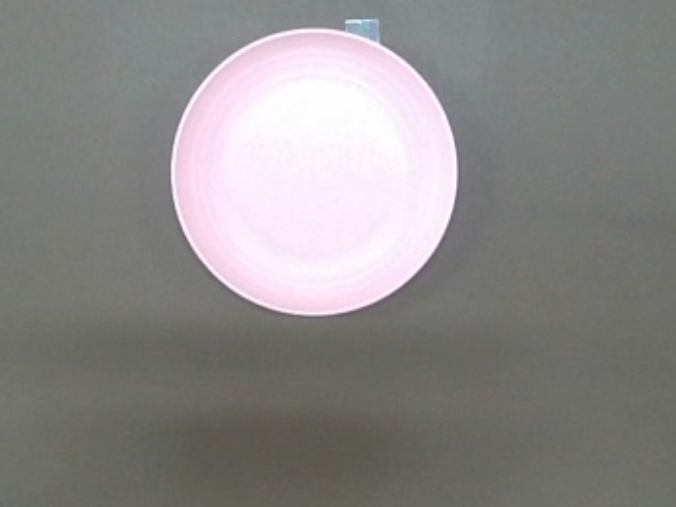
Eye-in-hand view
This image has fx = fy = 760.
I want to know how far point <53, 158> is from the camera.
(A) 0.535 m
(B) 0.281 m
A
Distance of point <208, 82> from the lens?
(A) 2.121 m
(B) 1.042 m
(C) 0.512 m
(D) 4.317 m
C
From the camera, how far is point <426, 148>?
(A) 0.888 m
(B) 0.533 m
B
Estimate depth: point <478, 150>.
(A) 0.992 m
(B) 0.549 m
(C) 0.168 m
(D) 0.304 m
B
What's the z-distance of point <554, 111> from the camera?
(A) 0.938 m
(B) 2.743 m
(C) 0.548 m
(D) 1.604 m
C
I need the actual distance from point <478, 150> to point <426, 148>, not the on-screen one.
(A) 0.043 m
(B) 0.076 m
A
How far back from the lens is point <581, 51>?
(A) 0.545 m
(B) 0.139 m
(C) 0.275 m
A
